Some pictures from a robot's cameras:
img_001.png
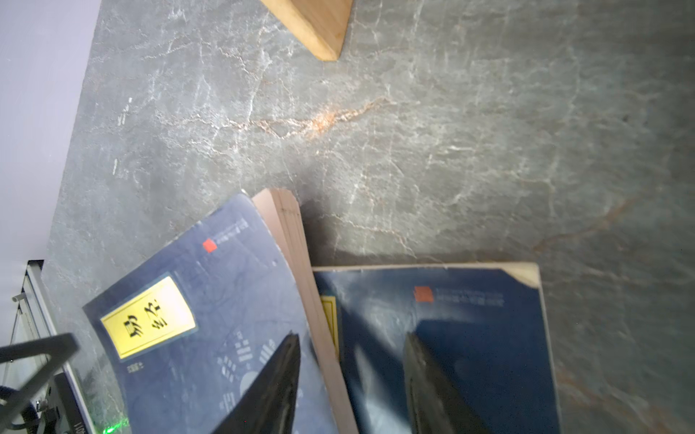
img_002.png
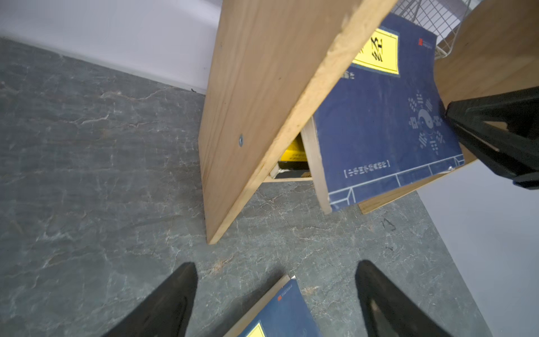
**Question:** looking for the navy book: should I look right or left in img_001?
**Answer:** left

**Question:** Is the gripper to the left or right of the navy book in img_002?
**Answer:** left

